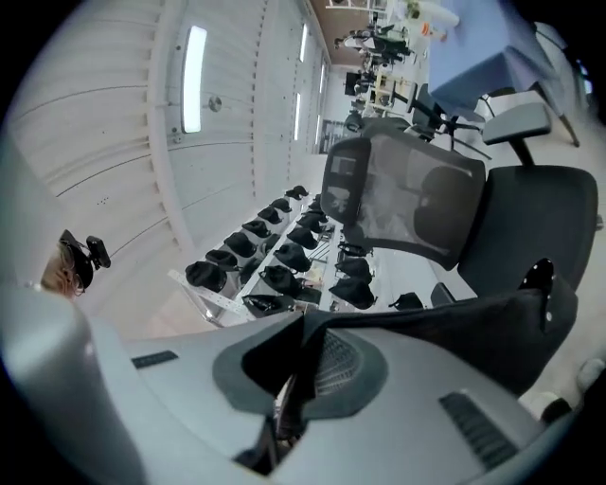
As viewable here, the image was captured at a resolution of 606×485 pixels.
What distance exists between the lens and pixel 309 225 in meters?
1.302

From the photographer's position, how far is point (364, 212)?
24.33 inches

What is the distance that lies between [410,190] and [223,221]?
2.750 m

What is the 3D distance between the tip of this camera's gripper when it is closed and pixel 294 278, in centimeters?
72.0

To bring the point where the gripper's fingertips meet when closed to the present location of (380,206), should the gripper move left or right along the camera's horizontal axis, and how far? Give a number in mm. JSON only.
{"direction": "right", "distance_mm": 333}

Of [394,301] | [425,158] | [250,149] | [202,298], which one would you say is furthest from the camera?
[250,149]

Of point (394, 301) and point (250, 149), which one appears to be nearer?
point (394, 301)

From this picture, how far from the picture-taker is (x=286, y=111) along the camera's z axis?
314.2cm

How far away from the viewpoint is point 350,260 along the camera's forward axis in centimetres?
89.8

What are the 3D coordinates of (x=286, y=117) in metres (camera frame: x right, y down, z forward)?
(-0.565, -3.575, 3.281)

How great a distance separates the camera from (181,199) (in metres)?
1.483

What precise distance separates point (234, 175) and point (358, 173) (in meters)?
2.568

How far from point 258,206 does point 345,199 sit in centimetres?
305.9

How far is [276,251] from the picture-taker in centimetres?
100.8

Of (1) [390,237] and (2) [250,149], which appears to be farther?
(2) [250,149]

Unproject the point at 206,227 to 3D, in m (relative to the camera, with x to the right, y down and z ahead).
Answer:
(-1.617, -0.255, 2.050)

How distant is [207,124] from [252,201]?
188.6cm

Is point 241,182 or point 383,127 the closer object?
point 383,127

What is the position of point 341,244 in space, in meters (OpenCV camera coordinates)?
(0.284, 0.011, 1.139)

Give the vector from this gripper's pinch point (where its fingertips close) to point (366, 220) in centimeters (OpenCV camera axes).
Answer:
(28.5, -16.0, 51.7)

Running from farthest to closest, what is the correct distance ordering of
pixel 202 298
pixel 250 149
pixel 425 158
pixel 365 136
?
1. pixel 250 149
2. pixel 202 298
3. pixel 365 136
4. pixel 425 158

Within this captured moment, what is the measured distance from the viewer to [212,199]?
2021 mm

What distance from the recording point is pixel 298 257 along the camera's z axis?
92.1cm

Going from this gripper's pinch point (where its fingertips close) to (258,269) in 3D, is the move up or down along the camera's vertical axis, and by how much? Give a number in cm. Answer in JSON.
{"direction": "down", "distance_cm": 11.4}

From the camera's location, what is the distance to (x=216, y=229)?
7.459 ft

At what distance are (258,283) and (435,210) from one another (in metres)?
0.966

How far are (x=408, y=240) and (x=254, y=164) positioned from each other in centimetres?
326.8
